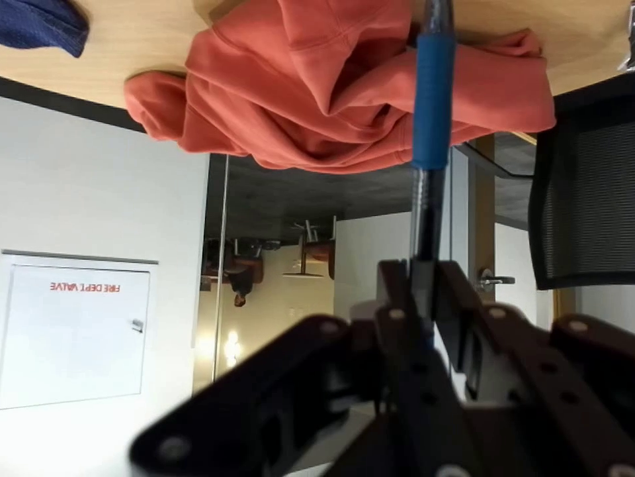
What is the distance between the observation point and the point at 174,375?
3.21 m

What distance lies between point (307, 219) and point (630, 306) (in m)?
4.11

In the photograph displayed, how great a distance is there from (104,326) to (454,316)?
10.217 ft

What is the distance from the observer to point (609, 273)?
1296 mm

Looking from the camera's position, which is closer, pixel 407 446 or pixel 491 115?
pixel 407 446

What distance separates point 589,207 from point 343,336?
1.43 m

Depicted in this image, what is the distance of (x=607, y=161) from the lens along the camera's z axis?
1.30m

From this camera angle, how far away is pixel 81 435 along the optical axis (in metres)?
2.82

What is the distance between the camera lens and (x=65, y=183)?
9.271ft

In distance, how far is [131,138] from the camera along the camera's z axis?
10.124 ft

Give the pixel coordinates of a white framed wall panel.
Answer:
[74,344]

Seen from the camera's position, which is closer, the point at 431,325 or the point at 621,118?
the point at 431,325

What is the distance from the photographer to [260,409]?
0.307ft

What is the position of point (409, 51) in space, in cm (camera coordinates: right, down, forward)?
(8.5, -17.2, 44.5)

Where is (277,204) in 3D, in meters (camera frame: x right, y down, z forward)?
(-0.418, -0.358, 5.120)

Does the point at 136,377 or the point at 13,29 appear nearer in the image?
the point at 13,29

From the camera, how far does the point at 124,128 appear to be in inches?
120.51

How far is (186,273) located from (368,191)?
2039 mm
